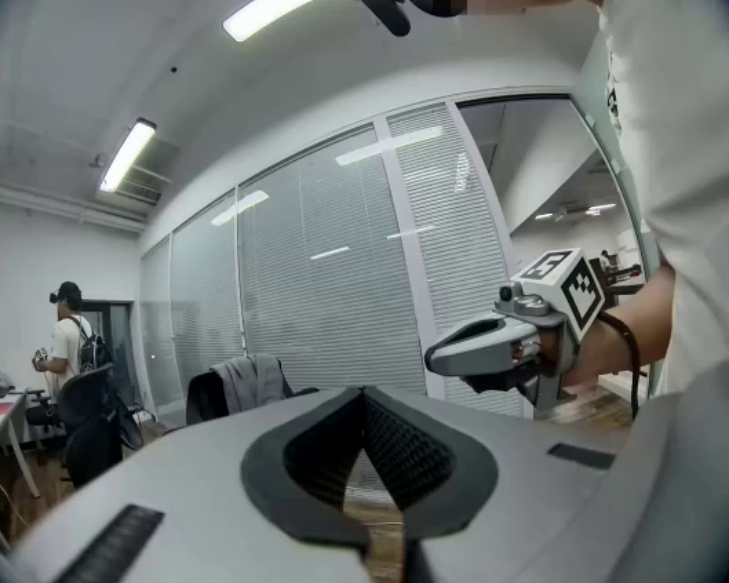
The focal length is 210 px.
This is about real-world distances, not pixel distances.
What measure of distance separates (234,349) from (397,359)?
1281 mm

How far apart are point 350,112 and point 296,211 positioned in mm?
887

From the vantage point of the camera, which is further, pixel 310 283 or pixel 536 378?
pixel 310 283

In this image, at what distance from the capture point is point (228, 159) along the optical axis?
1.676m

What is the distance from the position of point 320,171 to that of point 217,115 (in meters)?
2.262

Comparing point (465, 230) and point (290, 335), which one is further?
point (290, 335)

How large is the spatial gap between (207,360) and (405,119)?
2588mm

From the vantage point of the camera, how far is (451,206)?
3.517 ft

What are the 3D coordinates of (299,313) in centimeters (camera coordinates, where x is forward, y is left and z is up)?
(132.4, 42.3, -14.7)

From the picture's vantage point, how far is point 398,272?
45.40 inches

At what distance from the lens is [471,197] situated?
1.037 m

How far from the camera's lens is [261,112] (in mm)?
1571

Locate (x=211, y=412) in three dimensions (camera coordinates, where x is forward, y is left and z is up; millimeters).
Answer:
(500, 462, -376)

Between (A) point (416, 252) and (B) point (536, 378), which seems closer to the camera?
(B) point (536, 378)

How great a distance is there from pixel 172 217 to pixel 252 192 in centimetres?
157.2

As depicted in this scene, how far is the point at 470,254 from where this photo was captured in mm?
1038

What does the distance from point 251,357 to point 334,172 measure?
126.3 cm

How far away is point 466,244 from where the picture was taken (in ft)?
3.429

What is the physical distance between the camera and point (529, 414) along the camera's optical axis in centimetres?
87.6

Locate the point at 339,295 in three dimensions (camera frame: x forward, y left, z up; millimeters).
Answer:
(1249, 150, -26)

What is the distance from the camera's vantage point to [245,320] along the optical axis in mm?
1462
